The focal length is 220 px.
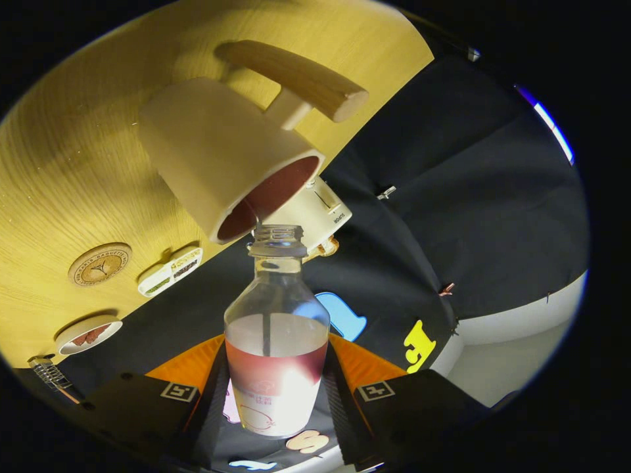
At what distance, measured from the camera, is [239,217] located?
0.428 feet

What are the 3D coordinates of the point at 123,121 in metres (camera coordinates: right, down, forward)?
(-0.122, -0.094, 0.078)

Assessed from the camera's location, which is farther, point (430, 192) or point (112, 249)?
point (430, 192)

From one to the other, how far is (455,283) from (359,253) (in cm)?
79.6

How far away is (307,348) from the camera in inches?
3.76

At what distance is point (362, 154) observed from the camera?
0.980 metres

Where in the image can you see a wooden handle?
(301, 79)

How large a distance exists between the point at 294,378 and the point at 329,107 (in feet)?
0.480

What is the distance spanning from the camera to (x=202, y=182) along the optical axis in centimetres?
8.7

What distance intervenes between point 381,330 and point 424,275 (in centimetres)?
53.2

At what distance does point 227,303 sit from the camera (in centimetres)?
60.9

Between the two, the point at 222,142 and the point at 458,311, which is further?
the point at 458,311

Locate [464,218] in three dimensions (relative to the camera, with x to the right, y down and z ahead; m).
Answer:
(0.769, -0.113, 0.903)

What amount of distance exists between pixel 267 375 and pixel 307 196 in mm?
377

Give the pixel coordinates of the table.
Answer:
(71, 164)

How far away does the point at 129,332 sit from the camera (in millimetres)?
401

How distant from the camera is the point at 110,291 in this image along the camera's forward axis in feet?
0.639

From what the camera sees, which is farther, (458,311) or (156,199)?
(458,311)

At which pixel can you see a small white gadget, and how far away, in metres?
(315, 210), 0.420 metres

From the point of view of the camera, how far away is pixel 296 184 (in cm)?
14.8
